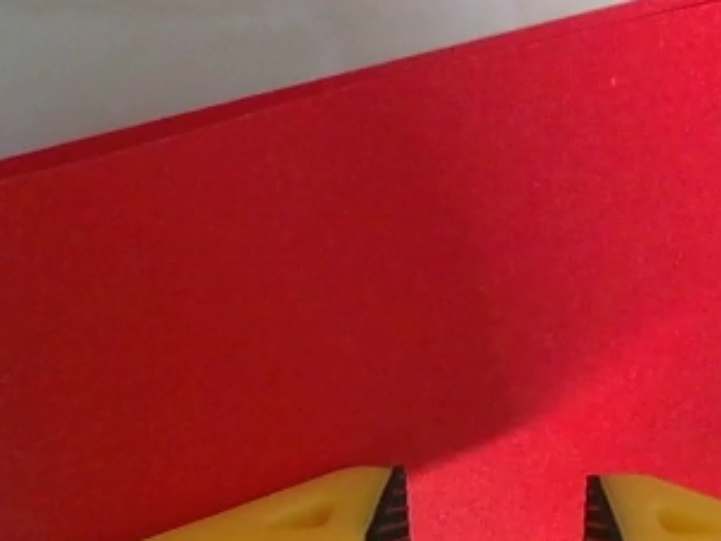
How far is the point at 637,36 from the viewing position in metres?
0.095

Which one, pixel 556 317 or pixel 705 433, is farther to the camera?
pixel 705 433

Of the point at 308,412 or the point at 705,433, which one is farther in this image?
the point at 705,433

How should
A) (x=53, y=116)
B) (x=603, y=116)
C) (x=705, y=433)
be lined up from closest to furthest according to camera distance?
(x=53, y=116) → (x=603, y=116) → (x=705, y=433)

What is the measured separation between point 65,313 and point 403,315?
31 millimetres

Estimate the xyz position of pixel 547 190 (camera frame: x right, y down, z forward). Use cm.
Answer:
(2.0, -0.8, 9.6)

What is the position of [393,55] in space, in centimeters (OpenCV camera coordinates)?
(0.3, -1.9, 8.3)

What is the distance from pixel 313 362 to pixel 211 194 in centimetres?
2.0

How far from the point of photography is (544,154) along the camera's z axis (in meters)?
0.095

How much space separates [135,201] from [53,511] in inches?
1.06

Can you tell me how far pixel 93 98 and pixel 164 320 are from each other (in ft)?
0.064

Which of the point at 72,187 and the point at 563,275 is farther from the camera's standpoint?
the point at 563,275

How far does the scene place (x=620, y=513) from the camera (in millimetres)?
81

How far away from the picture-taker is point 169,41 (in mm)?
74

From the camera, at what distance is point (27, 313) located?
0.248 feet

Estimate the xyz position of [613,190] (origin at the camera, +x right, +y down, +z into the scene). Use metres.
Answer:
(0.028, -0.009, 0.101)

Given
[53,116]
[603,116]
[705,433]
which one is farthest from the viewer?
[705,433]

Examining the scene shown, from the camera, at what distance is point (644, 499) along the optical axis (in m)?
0.082

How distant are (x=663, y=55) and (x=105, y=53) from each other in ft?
0.193

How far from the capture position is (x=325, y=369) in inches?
3.55

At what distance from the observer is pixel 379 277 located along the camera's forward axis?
90mm

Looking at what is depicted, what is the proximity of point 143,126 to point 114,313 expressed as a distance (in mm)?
15

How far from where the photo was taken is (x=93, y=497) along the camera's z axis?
3.29 inches
